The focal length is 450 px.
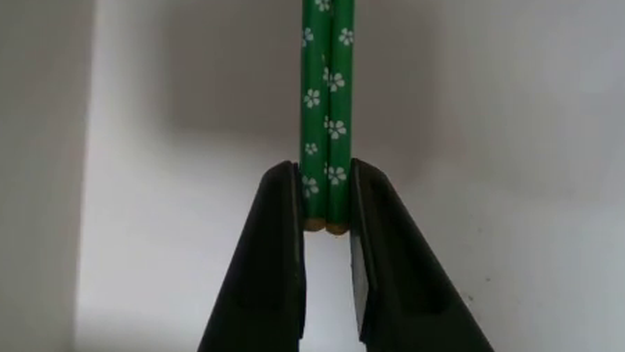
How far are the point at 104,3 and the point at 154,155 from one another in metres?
0.053

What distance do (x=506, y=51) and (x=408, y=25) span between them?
3.5 cm

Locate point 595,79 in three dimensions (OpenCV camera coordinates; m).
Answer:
(0.098, -0.033, 0.162)

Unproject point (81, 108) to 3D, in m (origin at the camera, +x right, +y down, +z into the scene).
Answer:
(-0.079, -0.023, 0.152)

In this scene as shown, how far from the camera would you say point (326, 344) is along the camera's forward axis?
0.579 ft

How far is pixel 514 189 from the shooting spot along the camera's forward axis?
0.564 feet

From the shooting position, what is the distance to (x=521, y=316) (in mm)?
185

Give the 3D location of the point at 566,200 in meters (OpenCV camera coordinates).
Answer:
(0.094, 0.009, 0.173)

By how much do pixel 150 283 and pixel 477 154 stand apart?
135mm

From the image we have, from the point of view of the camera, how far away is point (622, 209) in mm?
175

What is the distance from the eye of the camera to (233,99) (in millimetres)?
159

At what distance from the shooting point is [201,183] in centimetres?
16.7

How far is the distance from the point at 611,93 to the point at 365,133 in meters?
0.087

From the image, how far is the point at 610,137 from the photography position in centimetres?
16.8

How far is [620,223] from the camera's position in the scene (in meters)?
0.176

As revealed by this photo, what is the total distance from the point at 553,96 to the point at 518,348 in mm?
101

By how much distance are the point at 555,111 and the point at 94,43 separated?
16.0 centimetres

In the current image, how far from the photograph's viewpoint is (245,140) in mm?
163
